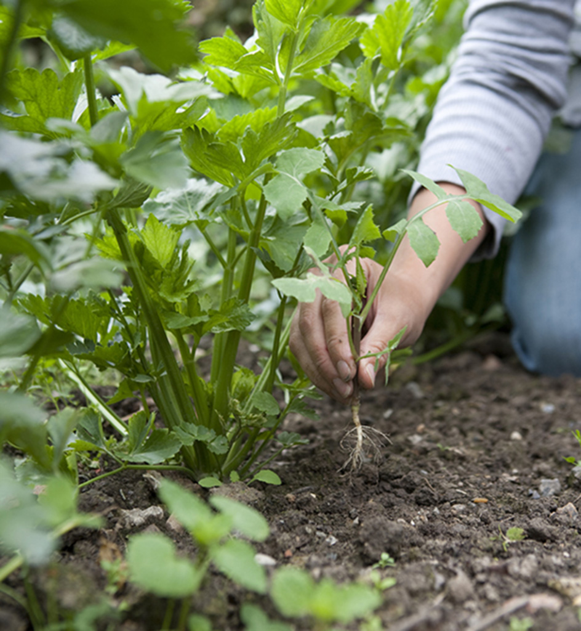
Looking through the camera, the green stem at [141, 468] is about 546 mm away.
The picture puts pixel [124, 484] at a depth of 590 mm.
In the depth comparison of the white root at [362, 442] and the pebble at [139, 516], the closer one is the pebble.
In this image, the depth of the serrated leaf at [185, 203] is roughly 591 mm.
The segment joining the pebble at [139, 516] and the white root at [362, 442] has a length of 172 mm.
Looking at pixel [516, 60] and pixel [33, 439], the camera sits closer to pixel [33, 439].
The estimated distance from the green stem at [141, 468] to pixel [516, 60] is 527 mm.
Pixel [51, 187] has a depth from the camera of 413 mm.
